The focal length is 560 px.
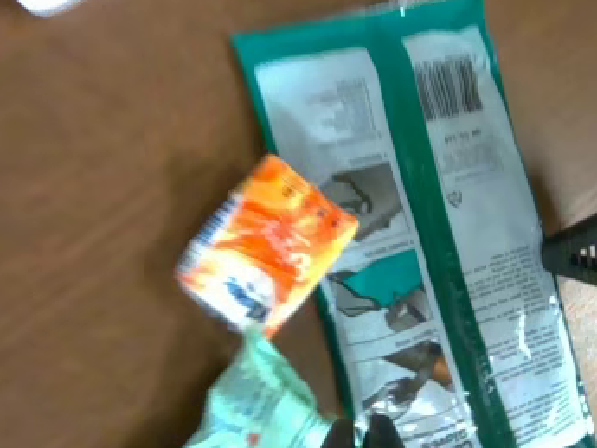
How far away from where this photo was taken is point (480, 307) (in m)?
0.297

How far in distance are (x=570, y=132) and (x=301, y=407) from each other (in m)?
0.251

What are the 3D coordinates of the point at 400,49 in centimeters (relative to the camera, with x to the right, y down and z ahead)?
(5.6, -9.4, 30.3)

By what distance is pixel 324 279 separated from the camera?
0.284 meters

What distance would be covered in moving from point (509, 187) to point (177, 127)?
182 millimetres

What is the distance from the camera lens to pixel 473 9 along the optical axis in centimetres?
31.4

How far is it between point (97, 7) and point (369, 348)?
211mm

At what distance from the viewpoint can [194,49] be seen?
0.961 ft

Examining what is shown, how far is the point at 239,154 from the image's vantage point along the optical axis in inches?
11.52

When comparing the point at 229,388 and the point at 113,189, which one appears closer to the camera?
the point at 229,388

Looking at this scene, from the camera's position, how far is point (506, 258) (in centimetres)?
30.5

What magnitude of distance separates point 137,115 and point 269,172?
0.240ft

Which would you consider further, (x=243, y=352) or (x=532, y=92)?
(x=532, y=92)

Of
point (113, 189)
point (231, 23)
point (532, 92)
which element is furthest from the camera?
point (532, 92)

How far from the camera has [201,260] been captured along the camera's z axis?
10.16 inches

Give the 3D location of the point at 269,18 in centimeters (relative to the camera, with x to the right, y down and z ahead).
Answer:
(-1.4, -10.9, 30.6)

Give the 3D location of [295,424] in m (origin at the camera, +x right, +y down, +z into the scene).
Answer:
(-0.001, 0.089, 0.246)

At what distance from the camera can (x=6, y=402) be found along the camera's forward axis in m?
0.253

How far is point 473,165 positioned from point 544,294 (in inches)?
3.41

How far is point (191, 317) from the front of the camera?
0.277 meters

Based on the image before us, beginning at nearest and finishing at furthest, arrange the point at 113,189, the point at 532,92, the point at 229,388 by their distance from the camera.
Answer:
1. the point at 229,388
2. the point at 113,189
3. the point at 532,92

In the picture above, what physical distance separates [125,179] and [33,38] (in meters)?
0.074

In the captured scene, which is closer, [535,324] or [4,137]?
[4,137]
